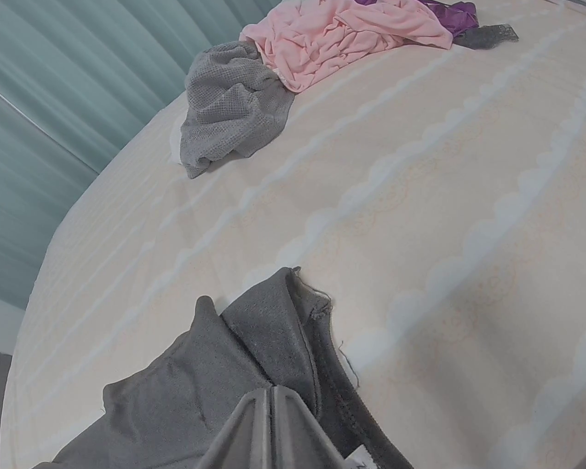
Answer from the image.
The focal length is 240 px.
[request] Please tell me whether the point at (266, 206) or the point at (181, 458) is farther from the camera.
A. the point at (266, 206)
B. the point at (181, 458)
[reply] A.
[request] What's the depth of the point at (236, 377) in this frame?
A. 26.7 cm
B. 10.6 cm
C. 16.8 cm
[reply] B.
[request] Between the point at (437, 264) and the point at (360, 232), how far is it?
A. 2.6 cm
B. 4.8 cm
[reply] B.
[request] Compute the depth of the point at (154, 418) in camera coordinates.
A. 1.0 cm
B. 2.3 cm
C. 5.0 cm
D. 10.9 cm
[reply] D.
